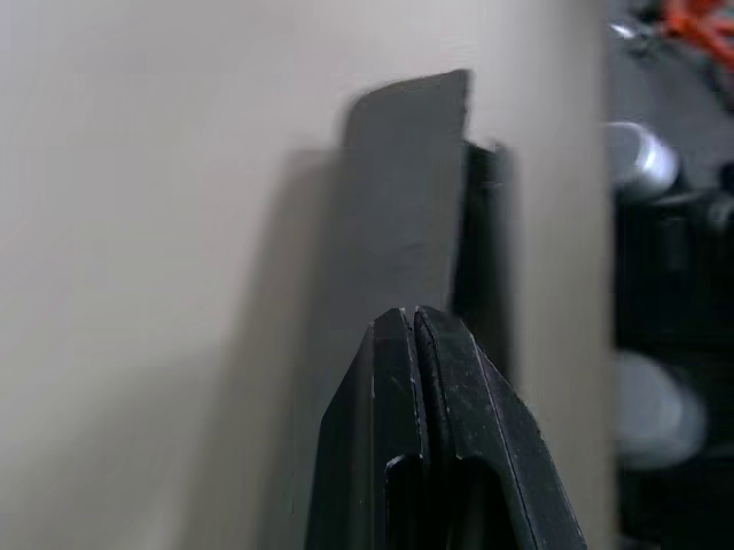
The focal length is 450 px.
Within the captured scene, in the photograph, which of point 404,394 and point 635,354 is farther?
point 635,354

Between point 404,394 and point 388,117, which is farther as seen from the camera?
point 388,117

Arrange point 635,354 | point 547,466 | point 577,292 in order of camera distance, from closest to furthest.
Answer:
point 547,466 → point 577,292 → point 635,354

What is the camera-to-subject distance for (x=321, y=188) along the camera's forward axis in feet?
0.553

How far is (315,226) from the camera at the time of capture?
0.162 meters

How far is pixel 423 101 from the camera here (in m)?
0.143

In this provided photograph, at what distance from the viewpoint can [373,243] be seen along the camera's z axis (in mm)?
134

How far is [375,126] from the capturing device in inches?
5.88

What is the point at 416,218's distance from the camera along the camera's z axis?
0.422 ft

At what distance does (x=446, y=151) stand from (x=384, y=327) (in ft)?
0.232

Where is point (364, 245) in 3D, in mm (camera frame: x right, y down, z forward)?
(-2, -10, 136)

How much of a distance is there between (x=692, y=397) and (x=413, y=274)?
308mm

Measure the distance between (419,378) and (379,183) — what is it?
0.274 feet

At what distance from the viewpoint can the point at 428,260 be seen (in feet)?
0.400

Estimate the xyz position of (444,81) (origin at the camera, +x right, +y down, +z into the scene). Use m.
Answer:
(0.024, -0.063, 0.142)

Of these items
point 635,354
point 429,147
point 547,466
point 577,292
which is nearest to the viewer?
point 547,466

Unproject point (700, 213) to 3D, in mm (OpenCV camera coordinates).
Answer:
(251, -51, 339)

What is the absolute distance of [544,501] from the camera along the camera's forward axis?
0.182 feet

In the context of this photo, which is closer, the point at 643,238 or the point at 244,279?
the point at 244,279

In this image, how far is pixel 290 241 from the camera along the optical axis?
0.157 m

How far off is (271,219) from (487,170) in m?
0.080

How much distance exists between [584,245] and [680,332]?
190 millimetres
